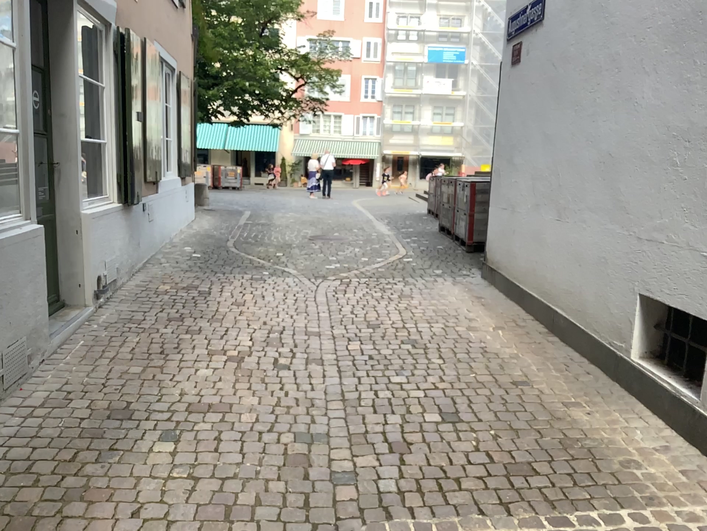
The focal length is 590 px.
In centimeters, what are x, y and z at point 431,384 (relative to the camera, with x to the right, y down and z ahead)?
(49, 70, 348)

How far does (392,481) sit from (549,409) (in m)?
1.14

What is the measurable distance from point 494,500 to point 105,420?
1847 mm

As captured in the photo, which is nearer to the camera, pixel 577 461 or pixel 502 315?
pixel 577 461

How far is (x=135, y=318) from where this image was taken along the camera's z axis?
14.8 ft

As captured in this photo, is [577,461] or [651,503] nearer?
[651,503]

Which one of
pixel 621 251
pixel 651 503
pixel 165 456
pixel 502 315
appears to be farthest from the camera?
pixel 502 315

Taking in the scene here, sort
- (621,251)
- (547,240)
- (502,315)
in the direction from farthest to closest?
(502,315) → (547,240) → (621,251)

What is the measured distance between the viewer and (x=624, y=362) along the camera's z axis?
3.45 metres

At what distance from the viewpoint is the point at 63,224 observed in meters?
4.24

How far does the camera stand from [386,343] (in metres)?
4.21

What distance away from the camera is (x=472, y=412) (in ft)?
10.3

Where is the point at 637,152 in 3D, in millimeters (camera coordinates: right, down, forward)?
(1659, -649, 3375)

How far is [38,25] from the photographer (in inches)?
152

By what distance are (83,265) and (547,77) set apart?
3.90 metres

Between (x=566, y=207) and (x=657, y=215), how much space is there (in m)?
1.10

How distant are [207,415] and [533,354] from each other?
223 cm

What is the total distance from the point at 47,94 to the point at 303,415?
2.84 m

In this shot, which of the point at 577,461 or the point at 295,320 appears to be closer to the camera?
the point at 577,461

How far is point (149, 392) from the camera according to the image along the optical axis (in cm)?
320

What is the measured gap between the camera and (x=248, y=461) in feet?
8.46

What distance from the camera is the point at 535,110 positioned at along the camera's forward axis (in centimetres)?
494

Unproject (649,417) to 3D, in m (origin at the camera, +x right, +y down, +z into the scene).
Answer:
(1.57, 0.79, 3.08)
